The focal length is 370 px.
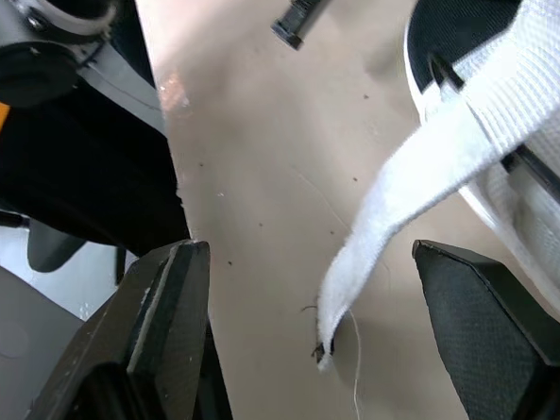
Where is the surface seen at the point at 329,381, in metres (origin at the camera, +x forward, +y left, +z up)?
(0.121, -0.016, -0.057)

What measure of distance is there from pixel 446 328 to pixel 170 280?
0.064 meters

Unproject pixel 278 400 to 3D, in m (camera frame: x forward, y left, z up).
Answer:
(0.129, 0.001, -0.068)

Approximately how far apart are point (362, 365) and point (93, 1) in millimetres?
244

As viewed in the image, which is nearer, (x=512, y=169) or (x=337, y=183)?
(x=512, y=169)

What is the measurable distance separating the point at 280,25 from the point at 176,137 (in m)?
0.119

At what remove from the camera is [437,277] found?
91 mm

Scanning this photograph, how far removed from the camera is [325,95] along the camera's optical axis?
0.595 feet

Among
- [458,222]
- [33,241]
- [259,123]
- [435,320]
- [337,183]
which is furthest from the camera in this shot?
[33,241]

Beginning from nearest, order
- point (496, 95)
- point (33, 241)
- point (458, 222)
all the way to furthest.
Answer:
1. point (496, 95)
2. point (458, 222)
3. point (33, 241)

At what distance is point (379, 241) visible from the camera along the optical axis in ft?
0.296

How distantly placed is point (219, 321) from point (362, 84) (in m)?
0.126

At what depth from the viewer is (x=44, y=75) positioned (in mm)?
232

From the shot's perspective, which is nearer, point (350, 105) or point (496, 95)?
point (496, 95)

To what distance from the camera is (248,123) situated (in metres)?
0.206

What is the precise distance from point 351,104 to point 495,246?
9.0 cm

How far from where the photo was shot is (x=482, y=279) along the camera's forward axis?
72mm

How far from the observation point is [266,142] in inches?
7.53

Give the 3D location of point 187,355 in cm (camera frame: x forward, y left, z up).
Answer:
(7.1, 1.8, -2.8)

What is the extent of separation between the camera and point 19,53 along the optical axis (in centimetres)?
21.1

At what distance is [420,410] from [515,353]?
0.053m

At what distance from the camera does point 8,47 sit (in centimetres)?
20.5
